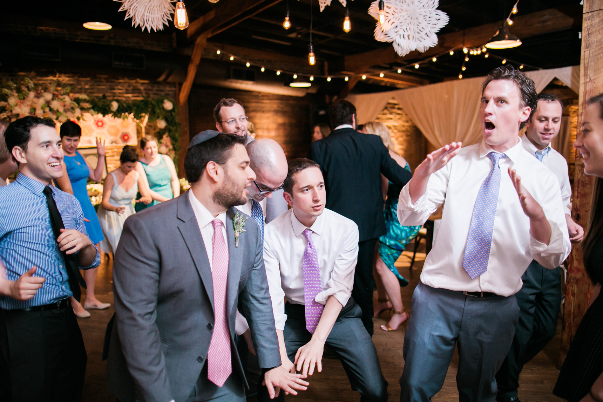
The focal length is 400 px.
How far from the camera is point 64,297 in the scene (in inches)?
71.4

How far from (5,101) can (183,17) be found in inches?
174

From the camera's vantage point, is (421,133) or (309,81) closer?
(309,81)

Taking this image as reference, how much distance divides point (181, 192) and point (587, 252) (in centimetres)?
608

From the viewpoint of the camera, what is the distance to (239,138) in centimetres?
163

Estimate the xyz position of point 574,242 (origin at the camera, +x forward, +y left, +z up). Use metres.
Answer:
(2.23, -1.52, -0.23)

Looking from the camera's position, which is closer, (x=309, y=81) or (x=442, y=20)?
(x=442, y=20)

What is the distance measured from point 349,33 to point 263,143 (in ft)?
20.2

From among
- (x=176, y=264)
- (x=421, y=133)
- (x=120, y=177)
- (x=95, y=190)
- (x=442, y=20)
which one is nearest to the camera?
(x=176, y=264)

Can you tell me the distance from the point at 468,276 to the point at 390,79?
31.0 ft

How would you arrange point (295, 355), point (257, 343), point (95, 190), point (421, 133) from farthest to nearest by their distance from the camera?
1. point (421, 133)
2. point (95, 190)
3. point (295, 355)
4. point (257, 343)

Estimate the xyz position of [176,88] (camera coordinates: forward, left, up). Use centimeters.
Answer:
(756, 238, 214)

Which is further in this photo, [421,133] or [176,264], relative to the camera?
[421,133]

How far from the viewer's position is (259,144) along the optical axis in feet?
6.81

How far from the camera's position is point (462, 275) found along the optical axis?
1695 mm

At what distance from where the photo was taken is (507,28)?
504 cm

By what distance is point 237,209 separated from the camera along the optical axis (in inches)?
69.7

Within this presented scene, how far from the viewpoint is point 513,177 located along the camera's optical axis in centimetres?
142

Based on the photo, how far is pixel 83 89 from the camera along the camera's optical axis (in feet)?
21.9

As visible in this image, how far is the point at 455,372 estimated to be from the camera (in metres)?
2.74

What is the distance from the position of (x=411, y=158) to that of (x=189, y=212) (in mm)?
10883

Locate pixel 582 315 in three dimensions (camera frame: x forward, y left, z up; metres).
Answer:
(2.64, -1.86, -0.76)

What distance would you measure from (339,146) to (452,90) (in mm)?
5802
